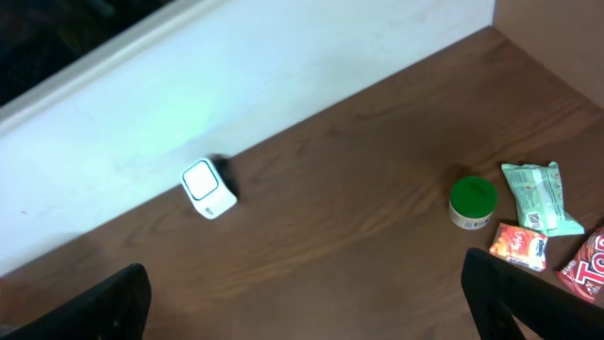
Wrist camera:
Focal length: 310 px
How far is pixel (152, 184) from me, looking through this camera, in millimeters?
832 mm
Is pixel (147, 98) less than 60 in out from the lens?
yes
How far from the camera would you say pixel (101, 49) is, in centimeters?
55.8 cm
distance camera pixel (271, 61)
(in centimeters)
63.9 cm
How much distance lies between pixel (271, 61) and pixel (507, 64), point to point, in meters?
0.525 m
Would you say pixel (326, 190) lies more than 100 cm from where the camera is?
no
